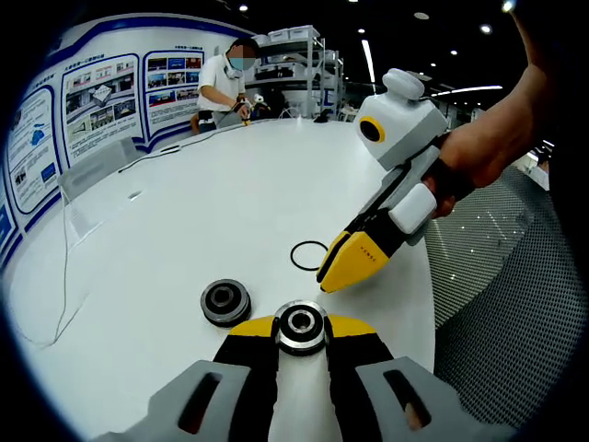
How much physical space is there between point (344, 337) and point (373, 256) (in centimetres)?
6.3

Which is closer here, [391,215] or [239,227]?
[391,215]

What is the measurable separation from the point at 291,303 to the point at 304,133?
2.699 feet

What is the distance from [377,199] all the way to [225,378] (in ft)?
0.57

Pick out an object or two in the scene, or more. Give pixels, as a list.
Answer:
- loose black rubber ring [309,256]

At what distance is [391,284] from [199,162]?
22.55 inches

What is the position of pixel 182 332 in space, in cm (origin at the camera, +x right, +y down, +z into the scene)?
(-10.1, 9.2, 12.9)

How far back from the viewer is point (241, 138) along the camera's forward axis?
2.514 feet

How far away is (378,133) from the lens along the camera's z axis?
14.5 cm

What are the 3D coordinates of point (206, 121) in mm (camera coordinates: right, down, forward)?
(-735, -832, 1258)

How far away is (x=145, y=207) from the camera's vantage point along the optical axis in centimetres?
30.2

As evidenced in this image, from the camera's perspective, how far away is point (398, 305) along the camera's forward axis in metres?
0.15

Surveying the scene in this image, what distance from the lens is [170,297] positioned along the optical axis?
6.14 inches

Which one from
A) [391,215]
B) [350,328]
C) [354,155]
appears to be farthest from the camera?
[354,155]

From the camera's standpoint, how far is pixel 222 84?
110.3 cm

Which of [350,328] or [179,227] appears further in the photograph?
[179,227]

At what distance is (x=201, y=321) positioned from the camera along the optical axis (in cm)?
14.1

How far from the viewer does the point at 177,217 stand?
10.63 inches
